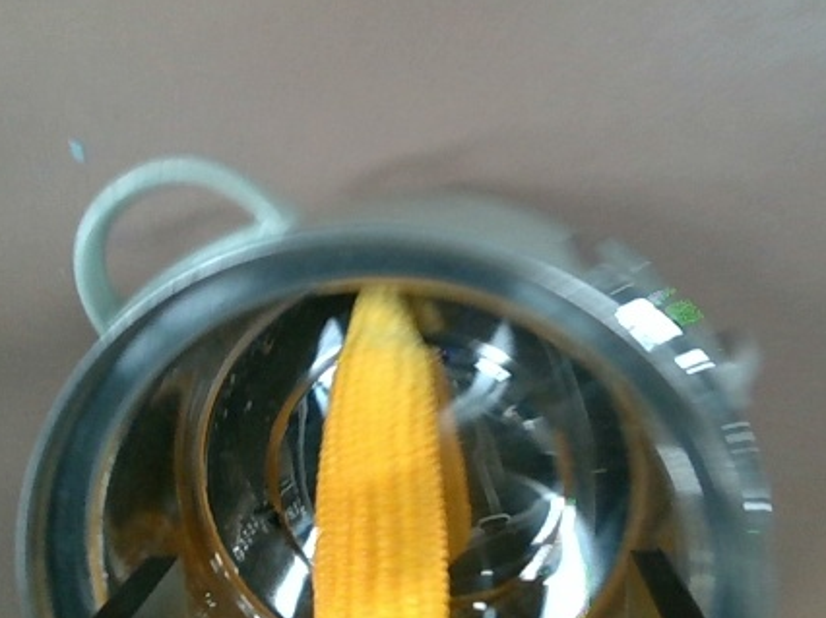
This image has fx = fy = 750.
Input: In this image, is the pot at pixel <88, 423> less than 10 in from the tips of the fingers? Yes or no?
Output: Yes.
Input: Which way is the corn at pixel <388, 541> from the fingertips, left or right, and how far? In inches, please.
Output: Left 0.4 in.
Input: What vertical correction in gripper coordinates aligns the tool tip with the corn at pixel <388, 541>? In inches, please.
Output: Down 0.9 in.
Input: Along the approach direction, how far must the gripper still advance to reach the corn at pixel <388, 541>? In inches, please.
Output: 2.4 in.
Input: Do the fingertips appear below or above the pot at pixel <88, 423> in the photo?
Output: Below.
